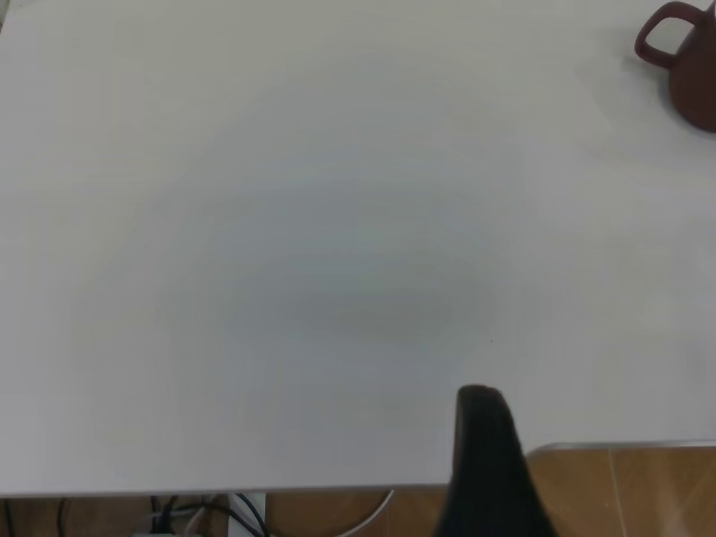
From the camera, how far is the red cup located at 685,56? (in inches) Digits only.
22.0
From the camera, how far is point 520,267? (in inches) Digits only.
20.4
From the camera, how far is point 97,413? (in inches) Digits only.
18.6
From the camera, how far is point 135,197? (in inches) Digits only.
21.4
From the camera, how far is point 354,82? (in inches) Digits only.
23.4
